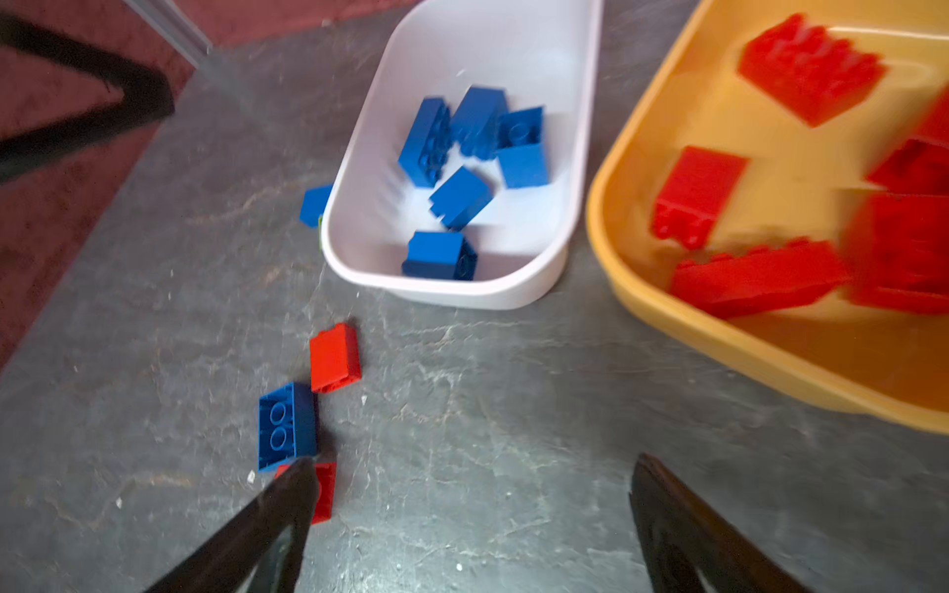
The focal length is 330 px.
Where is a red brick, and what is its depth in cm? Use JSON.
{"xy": [335, 364], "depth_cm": 24.0}
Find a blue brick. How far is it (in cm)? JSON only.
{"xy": [284, 429], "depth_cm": 22.7}
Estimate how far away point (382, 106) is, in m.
0.263
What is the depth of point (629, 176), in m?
0.185
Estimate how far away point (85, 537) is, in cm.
28.0
